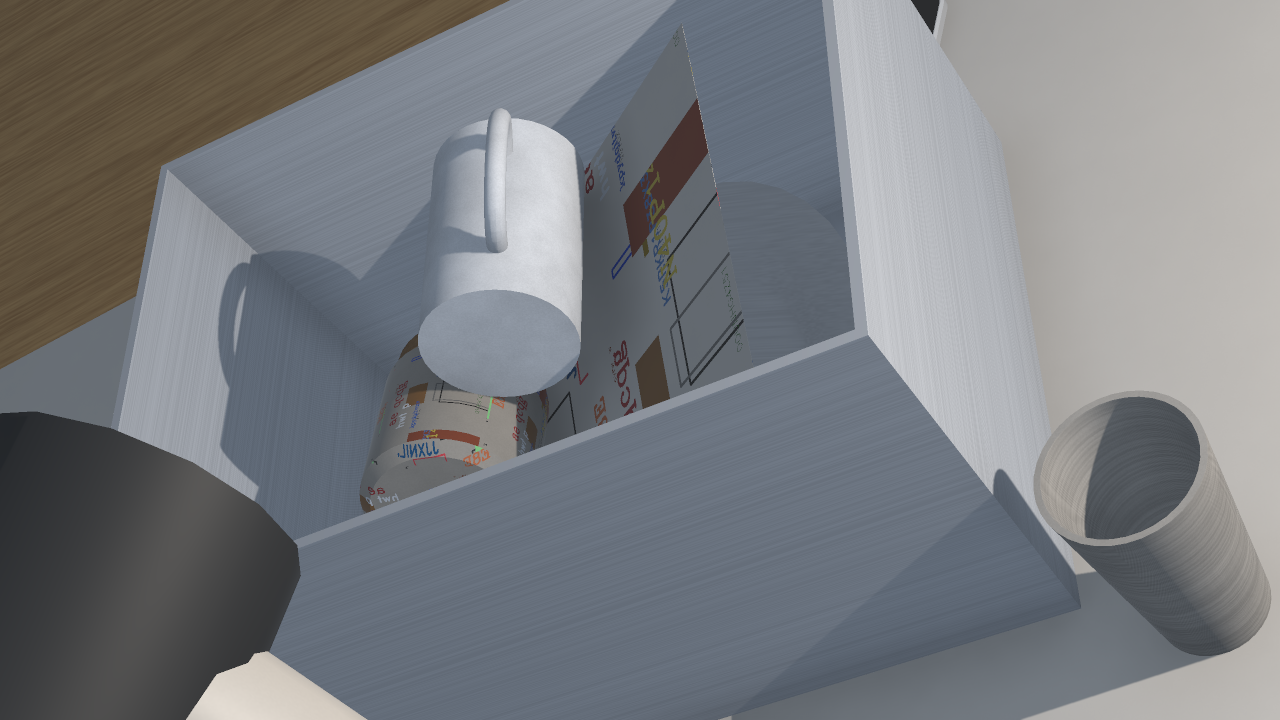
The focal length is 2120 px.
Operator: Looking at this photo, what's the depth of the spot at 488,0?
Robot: 281.0 cm
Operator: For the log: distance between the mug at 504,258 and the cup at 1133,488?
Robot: 30.0 cm
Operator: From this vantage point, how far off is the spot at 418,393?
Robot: 102.1 cm
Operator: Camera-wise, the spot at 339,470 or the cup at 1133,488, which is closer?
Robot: the cup at 1133,488
